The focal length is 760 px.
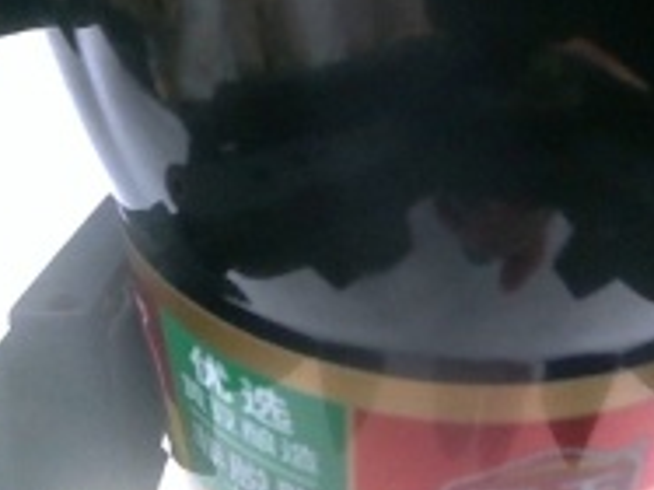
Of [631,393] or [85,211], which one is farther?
[85,211]

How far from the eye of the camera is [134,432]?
3.43 inches

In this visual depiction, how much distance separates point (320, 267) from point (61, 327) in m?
0.03

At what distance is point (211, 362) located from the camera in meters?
0.07

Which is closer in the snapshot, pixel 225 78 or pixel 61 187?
pixel 225 78

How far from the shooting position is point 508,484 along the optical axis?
0.223 feet

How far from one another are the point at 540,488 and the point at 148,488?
45mm

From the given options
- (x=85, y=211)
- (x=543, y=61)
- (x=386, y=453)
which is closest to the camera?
(x=543, y=61)

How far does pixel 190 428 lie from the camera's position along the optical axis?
0.263ft

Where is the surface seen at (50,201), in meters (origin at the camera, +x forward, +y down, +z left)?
(0.301, -0.018, 0.108)

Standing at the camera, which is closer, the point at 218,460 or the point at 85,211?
the point at 218,460

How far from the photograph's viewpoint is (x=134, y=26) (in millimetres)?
52

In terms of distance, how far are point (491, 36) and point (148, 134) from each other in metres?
0.03

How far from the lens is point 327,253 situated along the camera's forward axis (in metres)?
0.06

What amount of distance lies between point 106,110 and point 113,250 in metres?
0.03

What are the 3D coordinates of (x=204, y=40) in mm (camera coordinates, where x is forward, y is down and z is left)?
(50, -14, 8)

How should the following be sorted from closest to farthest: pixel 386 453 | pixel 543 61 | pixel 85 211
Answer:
pixel 543 61 → pixel 386 453 → pixel 85 211

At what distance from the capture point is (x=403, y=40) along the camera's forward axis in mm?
45

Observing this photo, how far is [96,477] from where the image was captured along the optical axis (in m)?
0.08

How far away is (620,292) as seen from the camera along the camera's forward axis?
0.06 meters

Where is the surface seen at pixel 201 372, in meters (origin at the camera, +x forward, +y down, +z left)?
(0.072, 0.012, 0.012)
